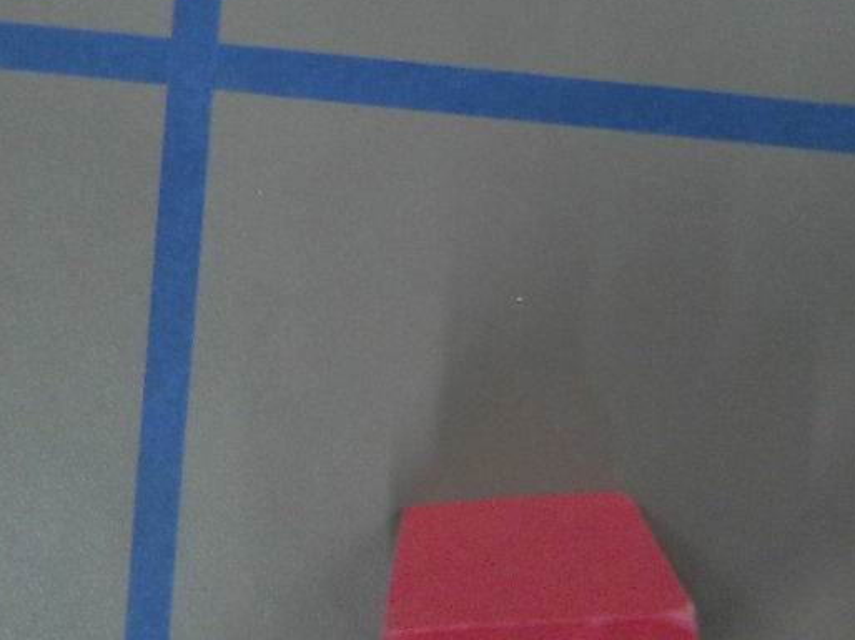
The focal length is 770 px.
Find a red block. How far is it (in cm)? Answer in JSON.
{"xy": [544, 566], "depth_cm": 13.8}
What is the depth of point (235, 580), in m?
0.173
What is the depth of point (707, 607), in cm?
17.0
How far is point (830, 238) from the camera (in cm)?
16.3
